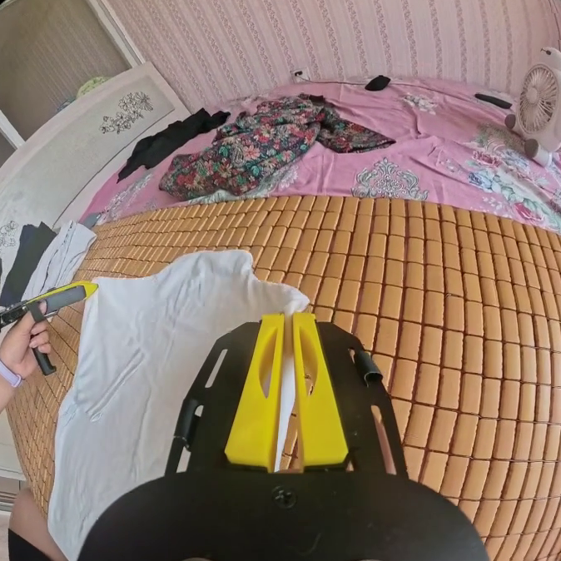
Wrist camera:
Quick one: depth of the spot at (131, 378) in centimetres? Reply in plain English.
Estimated at 26.8 cm.
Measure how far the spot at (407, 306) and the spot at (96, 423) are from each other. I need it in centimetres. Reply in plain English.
I'd say 44.8 cm.
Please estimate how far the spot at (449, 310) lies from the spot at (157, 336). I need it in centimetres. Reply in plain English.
My estimate is 36.0 cm.
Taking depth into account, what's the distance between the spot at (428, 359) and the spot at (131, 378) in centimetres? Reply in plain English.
About 36.4 cm.
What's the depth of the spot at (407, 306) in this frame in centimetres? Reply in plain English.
Approximately 21.5 cm.
